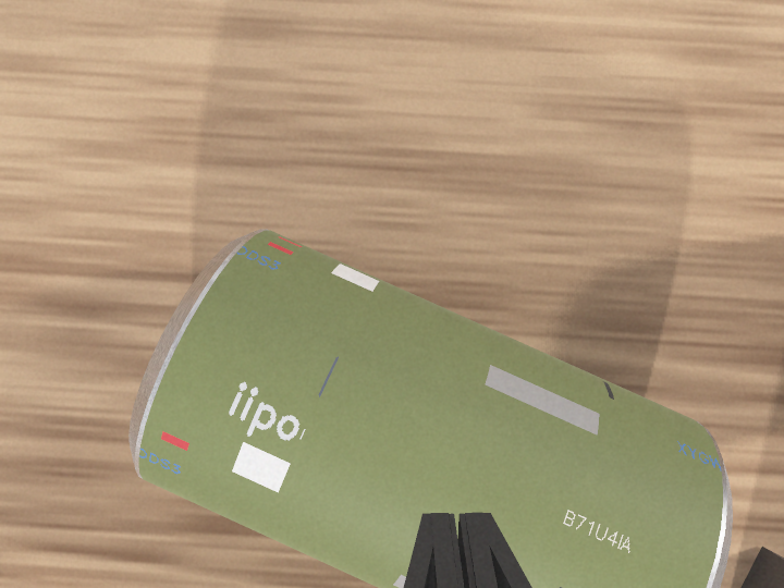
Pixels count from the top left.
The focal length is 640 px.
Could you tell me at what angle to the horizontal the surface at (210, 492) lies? 44°
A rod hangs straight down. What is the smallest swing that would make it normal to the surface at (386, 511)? 18°
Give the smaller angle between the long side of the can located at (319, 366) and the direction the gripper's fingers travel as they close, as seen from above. 25°
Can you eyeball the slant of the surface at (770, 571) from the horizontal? 90°
